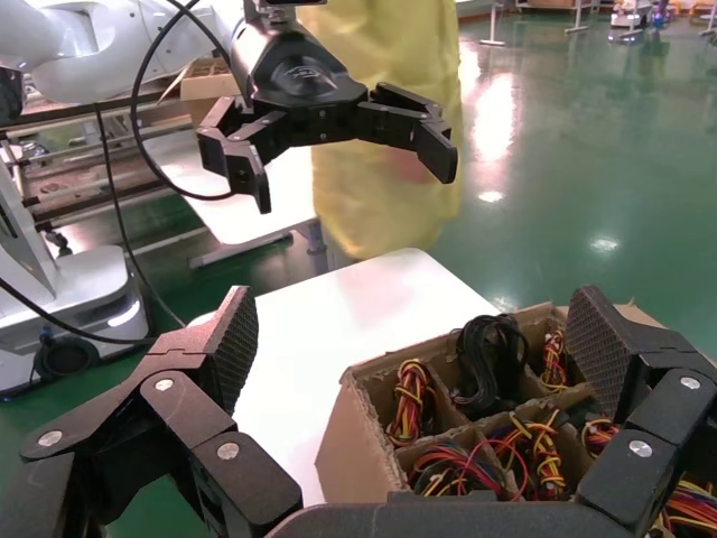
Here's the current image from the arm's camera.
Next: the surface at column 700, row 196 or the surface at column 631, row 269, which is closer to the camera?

surface at column 631, row 269

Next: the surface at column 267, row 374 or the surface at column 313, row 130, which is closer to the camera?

surface at column 313, row 130

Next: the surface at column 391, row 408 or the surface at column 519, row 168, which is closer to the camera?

surface at column 391, row 408

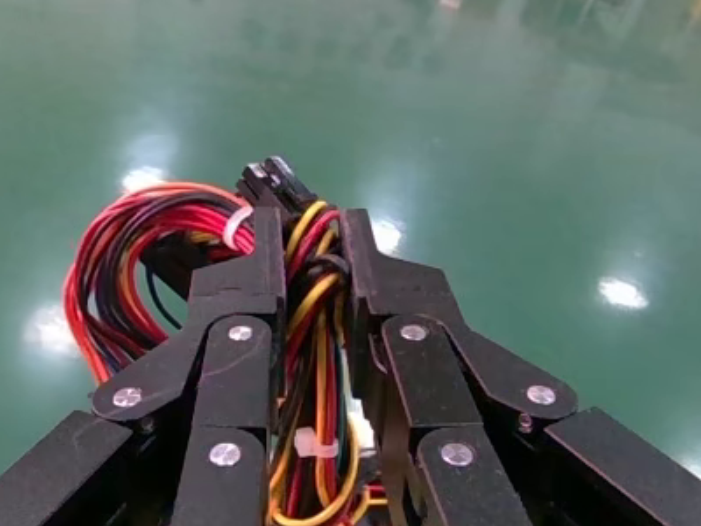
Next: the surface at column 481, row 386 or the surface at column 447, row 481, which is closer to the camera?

surface at column 447, row 481

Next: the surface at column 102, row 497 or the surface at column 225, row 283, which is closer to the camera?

surface at column 102, row 497

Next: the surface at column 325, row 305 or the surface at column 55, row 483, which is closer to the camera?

surface at column 55, row 483

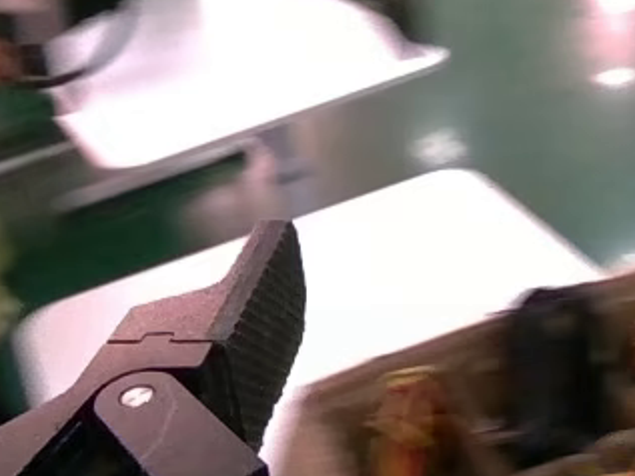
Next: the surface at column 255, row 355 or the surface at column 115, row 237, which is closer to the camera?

surface at column 255, row 355

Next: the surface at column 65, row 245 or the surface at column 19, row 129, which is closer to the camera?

surface at column 65, row 245

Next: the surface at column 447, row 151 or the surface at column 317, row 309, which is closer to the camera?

surface at column 317, row 309

